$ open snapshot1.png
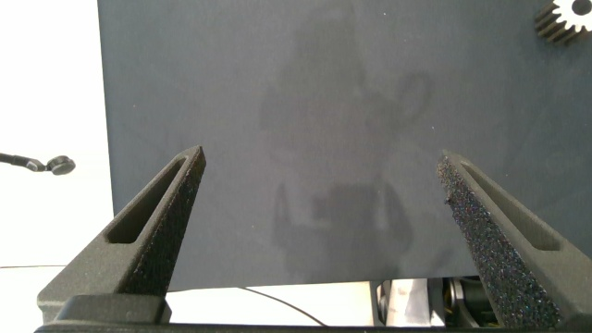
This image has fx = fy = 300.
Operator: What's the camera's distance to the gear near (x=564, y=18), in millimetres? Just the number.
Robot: 250
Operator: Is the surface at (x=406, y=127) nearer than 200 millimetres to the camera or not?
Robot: No
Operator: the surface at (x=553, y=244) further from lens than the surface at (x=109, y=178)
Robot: No
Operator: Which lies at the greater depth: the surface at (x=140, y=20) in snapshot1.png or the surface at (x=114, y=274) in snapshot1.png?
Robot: surface at (x=140, y=20) in snapshot1.png
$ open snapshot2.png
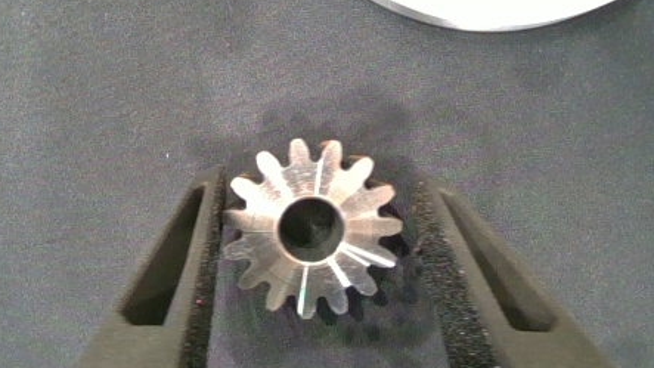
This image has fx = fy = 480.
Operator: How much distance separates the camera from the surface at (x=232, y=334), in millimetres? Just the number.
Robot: 135
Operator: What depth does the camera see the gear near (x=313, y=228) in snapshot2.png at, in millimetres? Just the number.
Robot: 123
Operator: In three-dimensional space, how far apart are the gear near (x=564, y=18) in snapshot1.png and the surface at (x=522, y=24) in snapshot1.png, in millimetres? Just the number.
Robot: 33
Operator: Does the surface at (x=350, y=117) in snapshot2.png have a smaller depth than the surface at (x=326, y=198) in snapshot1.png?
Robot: Yes
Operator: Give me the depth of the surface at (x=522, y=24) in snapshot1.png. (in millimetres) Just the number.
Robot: 278
